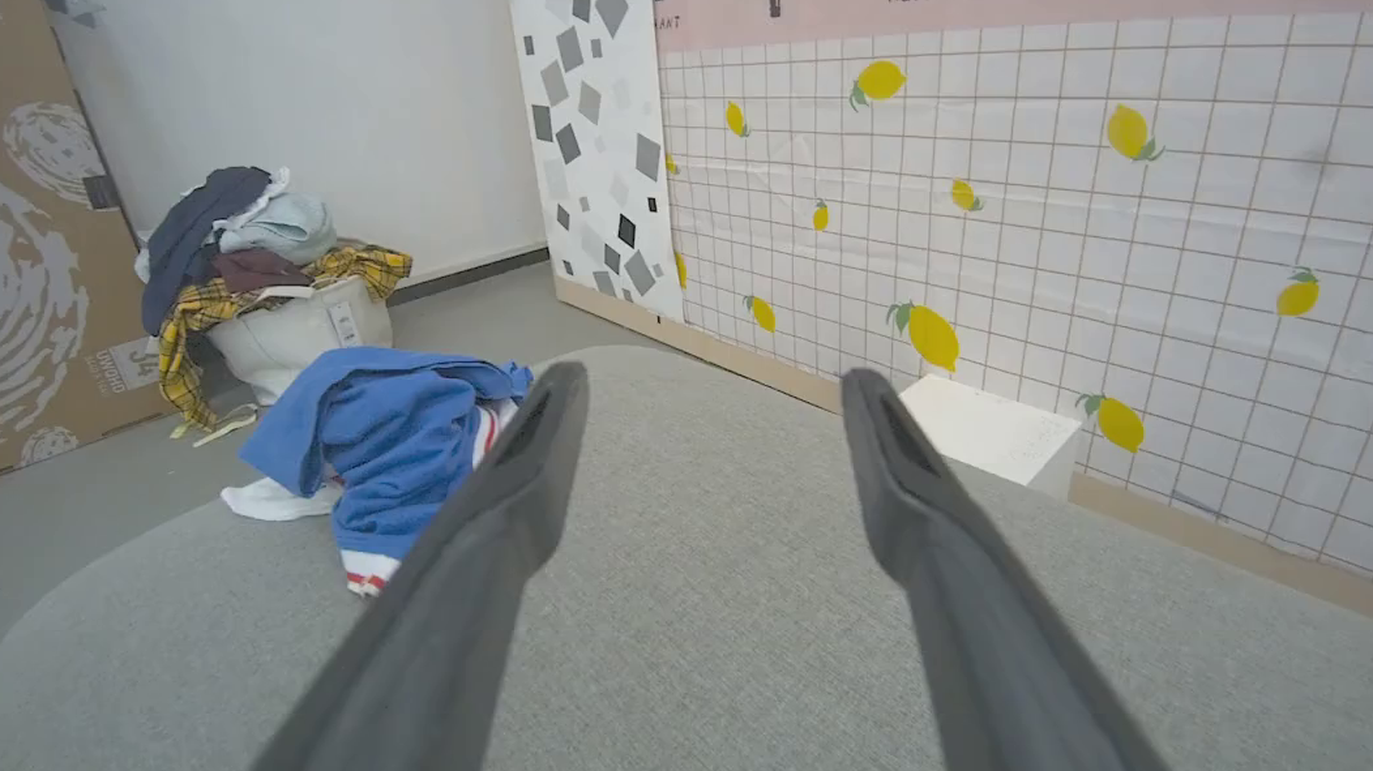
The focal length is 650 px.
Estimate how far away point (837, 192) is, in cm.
98.9
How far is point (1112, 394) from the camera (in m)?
0.785
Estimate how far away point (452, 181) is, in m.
1.904
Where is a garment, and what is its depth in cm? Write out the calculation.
Position in the image: (178, 253)
Endpoints: (142, 316), (236, 167)
Apparent size = sqrt((236 - 142)^2 + (316 - 167)^2) = 176 px
Real size ≈ 34.9 cm
Depth = focal length * real size / apparent size = 650 * 34.9 / 176 = 128.9 cm
